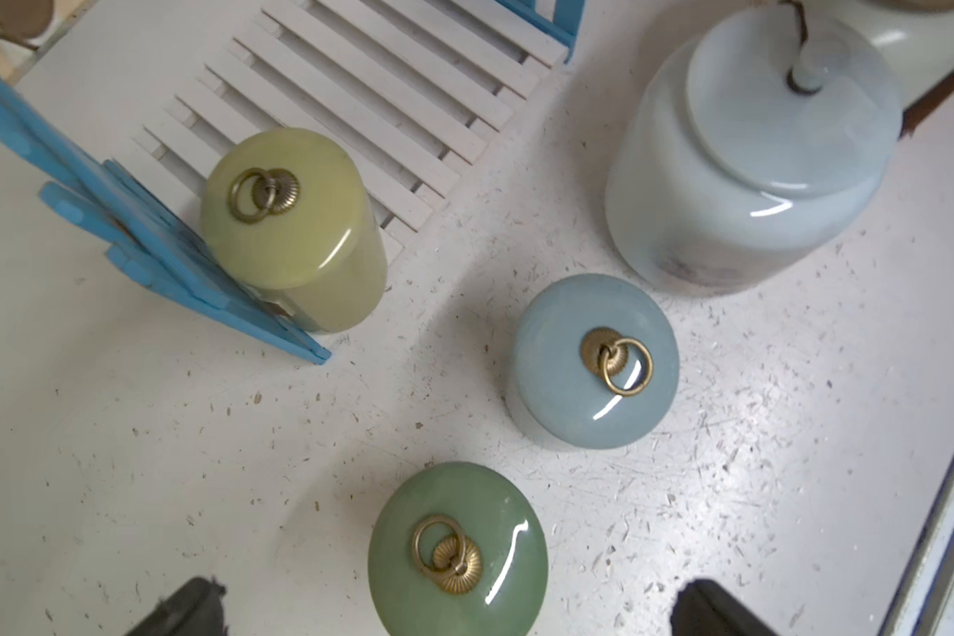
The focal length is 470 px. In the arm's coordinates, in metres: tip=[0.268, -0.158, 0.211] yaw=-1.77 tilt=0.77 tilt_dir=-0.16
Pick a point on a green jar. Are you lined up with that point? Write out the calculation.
Green jar: pixel (456, 597)
Going straight down, the gripper lands at: (463, 544)
Error right in the image ~ -0.003 m
Error up in the image ~ -0.019 m
Image right, in the arm's axes = (cos(yaw), sin(yaw)) = (cos(-1.77), sin(-1.77)) = (-0.198, -0.980)
Image up, in the arm's axes = (-sin(yaw), cos(yaw)) = (0.980, -0.198)
Move = error right * image right + error up * image up = -0.003 * (-0.198, -0.980) + (-0.019) * (0.980, -0.198) = (-0.018, 0.007) m
Goal = tip + move = (0.268, -0.158) + (-0.018, 0.007) = (0.250, -0.151) m
Distance to move = sqrt((-0.018)**2 + 0.007**2) = 0.019 m
Lined up (within 0.02 m)? 0.019 < 0.02, so yes
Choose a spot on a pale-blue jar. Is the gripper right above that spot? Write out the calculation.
Pale-blue jar: pixel (591, 393)
Going straight down, the gripper lands at: (463, 544)
Error right in the image ~ 0.058 m
Error up in the image ~ 0.060 m
Image right, in the arm's axes = (cos(yaw), sin(yaw)) = (cos(-1.77), sin(-1.77)) = (-0.198, -0.980)
Image up, in the arm's axes = (-sin(yaw), cos(yaw)) = (0.980, -0.198)
Move = error right * image right + error up * image up = 0.058 * (-0.198, -0.980) + 0.060 * (0.980, -0.198) = (0.047, -0.069) m
Goal = tip + move = (0.268, -0.158) + (0.047, -0.069) = (0.315, -0.227) m
Distance to move = sqrt(0.047**2 + (-0.069)**2) = 0.083 m
Lined up (within 0.02 m)? 0.083 >= 0.02, so no
